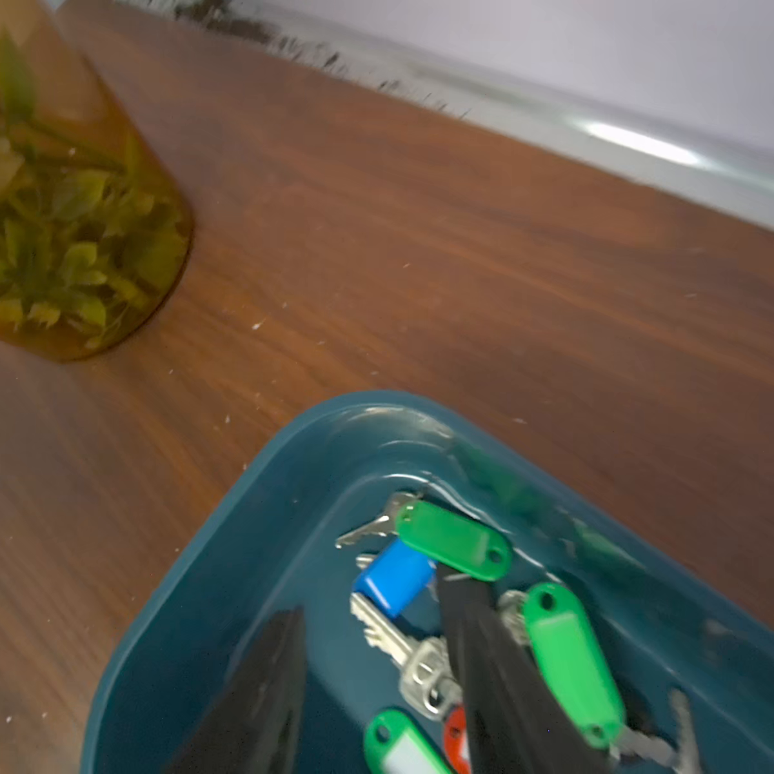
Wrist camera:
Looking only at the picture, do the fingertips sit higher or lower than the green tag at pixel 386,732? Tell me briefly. The fingertips are higher in the picture.
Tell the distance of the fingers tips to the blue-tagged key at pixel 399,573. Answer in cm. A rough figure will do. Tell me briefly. About 10 cm straight-line.
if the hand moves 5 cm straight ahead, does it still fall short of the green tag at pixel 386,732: No.
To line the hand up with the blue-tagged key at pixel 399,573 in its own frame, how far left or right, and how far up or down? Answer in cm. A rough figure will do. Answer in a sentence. To line the gripper up with the blue-tagged key at pixel 399,573 in its own frame, it should move 2 cm right and 6 cm down.
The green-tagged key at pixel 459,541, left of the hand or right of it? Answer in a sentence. It's right for the green-tagged key at pixel 459,541.
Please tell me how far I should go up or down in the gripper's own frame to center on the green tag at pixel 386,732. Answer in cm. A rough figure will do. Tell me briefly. Estimate: 11 cm down.
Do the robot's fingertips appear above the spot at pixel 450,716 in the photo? Yes.
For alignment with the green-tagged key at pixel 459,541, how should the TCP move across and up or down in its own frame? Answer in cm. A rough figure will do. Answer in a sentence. The sideways and vertical offset from the gripper's axis to the green-tagged key at pixel 459,541 is 4 cm right and 5 cm down.
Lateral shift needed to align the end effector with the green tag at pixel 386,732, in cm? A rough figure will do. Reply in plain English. 1 cm right to line up with the green tag at pixel 386,732.
